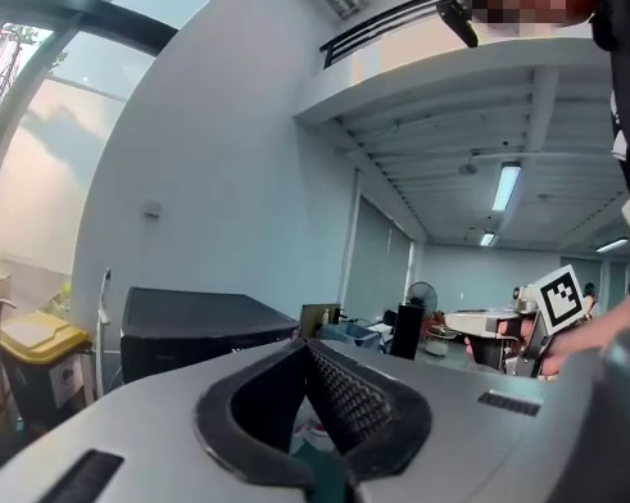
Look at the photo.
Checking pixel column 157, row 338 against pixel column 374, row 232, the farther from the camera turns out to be pixel column 374, row 232.
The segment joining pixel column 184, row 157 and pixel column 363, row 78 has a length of 132 cm.
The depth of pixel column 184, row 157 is 94 cm.
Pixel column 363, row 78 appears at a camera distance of 107 cm.
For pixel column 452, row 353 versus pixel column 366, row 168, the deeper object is pixel column 452, row 353.
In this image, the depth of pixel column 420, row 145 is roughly 194 cm.
